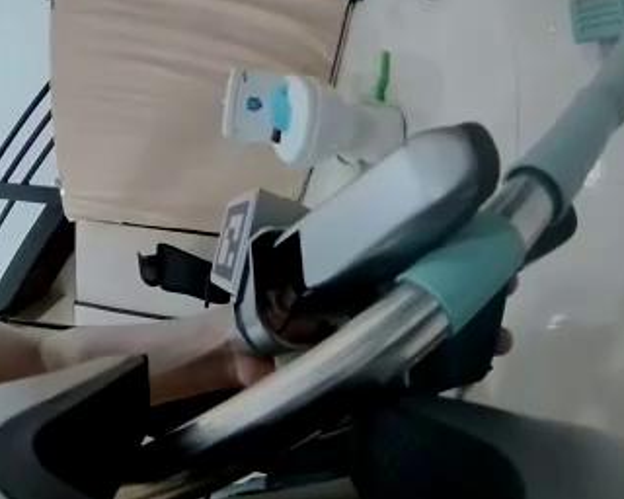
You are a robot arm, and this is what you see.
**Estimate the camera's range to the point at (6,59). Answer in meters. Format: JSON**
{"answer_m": 1.185}

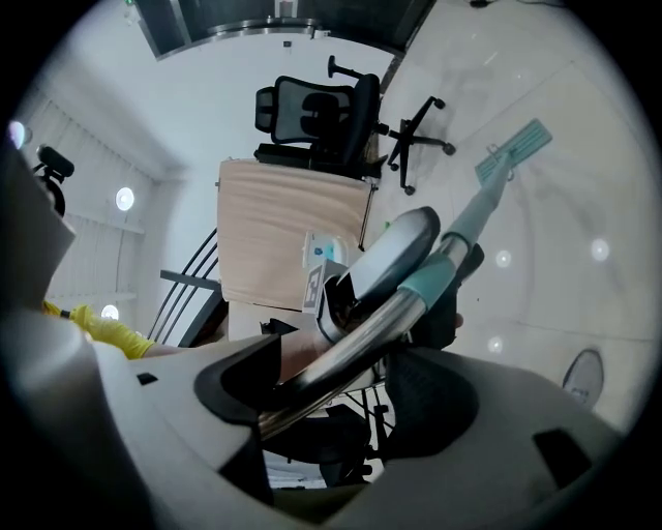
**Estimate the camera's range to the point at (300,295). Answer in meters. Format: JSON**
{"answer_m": 1.954}

